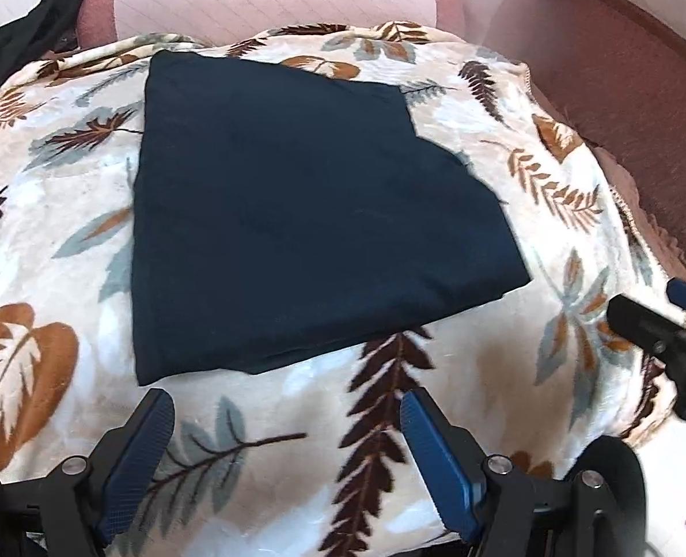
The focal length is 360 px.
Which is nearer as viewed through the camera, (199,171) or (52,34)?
(199,171)

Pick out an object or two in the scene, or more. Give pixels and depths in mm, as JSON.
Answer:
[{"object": "folded dark navy garment", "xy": [298, 221], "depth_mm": 223}, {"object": "leaf-print blanket", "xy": [16, 243], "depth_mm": 189}]

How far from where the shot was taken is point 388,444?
17.7 centimetres

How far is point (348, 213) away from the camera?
229mm

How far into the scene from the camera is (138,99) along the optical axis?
33.4 cm

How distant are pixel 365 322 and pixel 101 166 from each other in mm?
265

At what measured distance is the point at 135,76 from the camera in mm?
375

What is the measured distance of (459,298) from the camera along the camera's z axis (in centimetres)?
20.2

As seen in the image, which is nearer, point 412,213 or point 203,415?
point 203,415

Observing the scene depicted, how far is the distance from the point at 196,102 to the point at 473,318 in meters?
0.296

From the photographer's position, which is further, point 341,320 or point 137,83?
point 137,83

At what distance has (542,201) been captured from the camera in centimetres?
29.0

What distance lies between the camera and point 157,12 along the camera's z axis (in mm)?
408

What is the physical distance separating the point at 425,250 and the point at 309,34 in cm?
50.6

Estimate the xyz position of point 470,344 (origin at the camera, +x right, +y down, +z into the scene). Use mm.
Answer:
(84, 41, 219)

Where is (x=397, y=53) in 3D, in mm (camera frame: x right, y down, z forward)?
(97, -349, 473)

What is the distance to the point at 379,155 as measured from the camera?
266 millimetres

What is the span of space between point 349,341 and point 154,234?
140 millimetres
